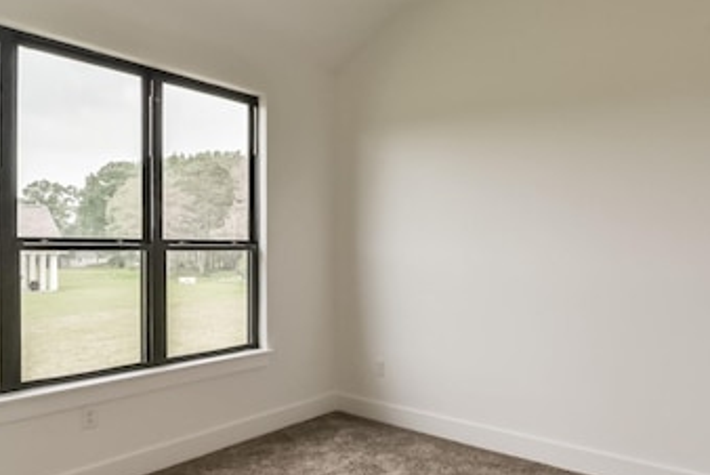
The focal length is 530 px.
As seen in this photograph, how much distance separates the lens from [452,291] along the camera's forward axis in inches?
137

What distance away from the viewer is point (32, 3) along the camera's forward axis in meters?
2.70

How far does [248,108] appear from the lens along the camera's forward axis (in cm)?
379

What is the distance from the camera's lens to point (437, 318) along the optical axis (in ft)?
11.7

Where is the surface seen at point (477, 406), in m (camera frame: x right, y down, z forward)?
(0.80, 1.08, 3.34)

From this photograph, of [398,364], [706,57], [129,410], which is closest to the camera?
[706,57]

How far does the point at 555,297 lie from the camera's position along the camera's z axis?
301 centimetres

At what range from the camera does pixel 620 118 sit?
2.78 meters

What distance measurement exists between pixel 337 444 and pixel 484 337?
3.79ft

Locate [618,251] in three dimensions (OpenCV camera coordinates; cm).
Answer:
(144, 7, 276)

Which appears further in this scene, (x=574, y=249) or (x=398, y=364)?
(x=398, y=364)

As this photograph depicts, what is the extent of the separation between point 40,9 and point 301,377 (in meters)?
2.69

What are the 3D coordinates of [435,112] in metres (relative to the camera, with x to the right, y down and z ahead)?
(0.57, -0.85, 3.60)

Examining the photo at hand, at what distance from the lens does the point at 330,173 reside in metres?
4.18

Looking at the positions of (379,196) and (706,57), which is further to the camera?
(379,196)

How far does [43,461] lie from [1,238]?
1082 mm

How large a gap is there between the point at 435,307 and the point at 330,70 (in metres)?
1.99

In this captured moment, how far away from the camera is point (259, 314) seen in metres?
3.79

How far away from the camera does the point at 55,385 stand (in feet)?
9.22

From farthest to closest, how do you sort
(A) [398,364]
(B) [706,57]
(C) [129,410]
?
(A) [398,364] → (C) [129,410] → (B) [706,57]

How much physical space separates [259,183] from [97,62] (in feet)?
3.95

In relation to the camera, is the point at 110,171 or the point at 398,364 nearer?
the point at 110,171

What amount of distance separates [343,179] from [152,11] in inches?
66.6
